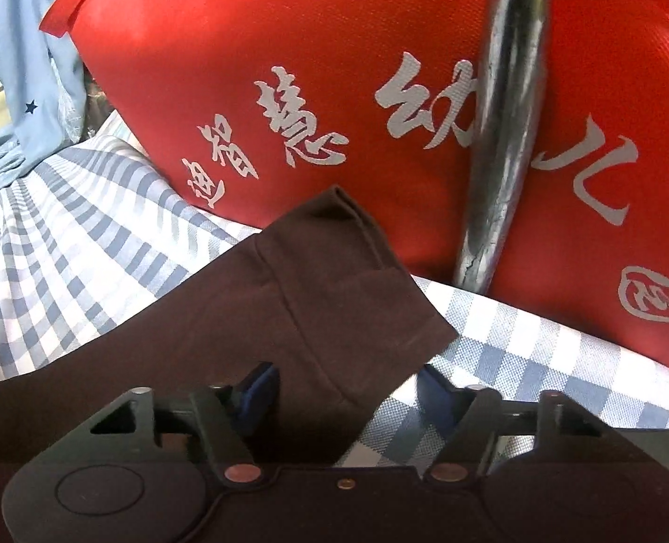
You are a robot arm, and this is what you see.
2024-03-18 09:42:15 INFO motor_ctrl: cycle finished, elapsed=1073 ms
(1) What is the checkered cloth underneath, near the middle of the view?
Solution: A dark brown piece of clothing
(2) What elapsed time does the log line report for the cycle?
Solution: The log line reports an elapsed time of 1073 ms.
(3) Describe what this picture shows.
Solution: A black gripper reaches toward dark brown fabric on a checkered cloth, with a metal pole and a red item bearing silver Chinese characters behind it.
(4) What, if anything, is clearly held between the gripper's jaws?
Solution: Nothing is clearly gripped; the open jaws are just over a piece of dark brown cloth.
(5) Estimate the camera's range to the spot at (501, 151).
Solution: 11cm
